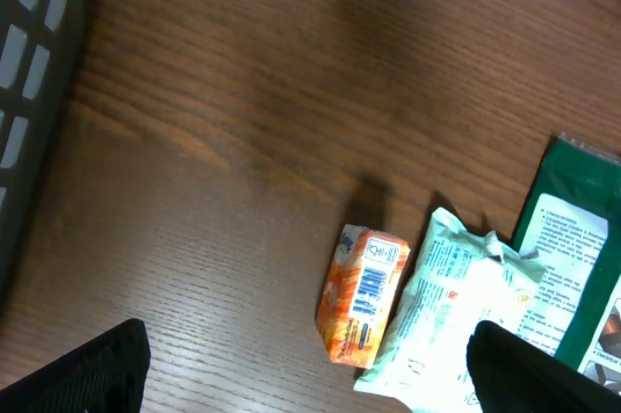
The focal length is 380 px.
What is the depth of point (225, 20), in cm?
24.4
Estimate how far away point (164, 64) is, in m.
0.241
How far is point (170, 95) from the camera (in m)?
0.241
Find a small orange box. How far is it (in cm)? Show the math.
Location: (363, 295)
Endpoints: (336, 362), (378, 231)
Span in the image = sqrt((378 - 336)^2 + (362 - 231)^2) = 138 px
Actual span: about 7.6 cm
Distance = focal length * actual span / span in the image = 380 * 7.6 / 138 = 20.9 cm
